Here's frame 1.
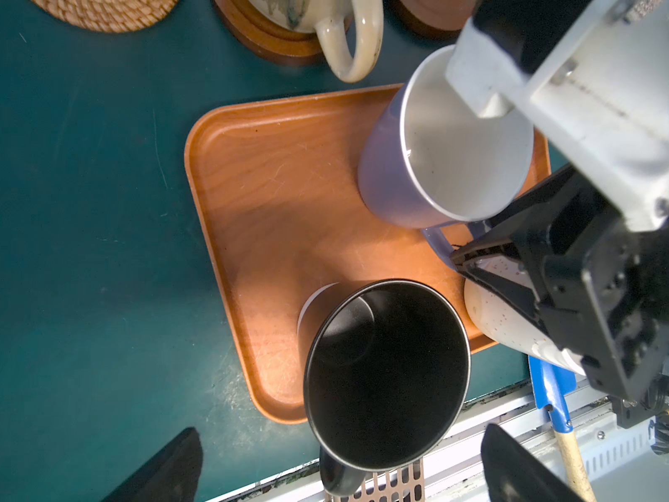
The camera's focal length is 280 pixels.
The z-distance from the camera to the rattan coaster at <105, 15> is 18 centimetres.
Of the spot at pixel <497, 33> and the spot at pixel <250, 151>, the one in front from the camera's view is the spot at pixel <497, 33>.
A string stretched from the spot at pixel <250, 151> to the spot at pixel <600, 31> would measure 19 centimetres.
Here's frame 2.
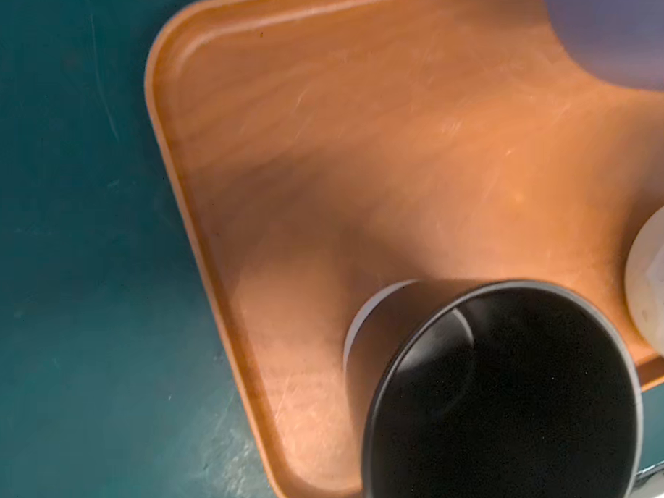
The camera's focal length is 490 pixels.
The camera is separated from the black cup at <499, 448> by 19 centimetres.
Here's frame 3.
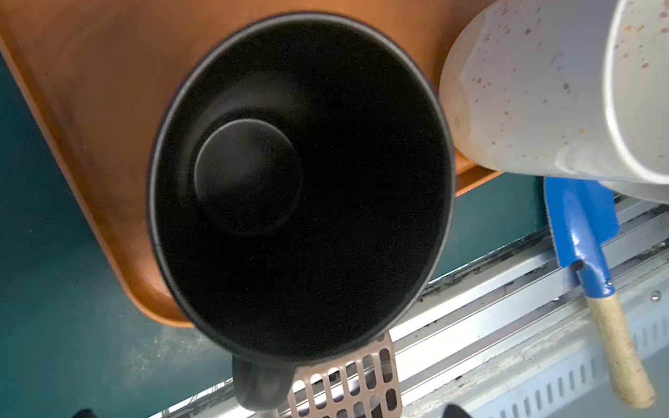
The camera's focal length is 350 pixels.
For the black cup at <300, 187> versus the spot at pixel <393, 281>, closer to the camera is the spot at pixel <393, 281>.
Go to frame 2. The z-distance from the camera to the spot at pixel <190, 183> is 22 centimetres.
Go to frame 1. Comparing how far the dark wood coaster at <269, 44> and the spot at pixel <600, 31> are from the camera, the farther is the dark wood coaster at <269, 44>.
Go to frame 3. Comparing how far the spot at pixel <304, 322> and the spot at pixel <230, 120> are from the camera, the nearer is the spot at pixel <304, 322>.
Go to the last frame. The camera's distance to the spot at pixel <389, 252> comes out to 13 centimetres.
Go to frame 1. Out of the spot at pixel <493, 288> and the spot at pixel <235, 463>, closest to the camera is the spot at pixel <493, 288>.
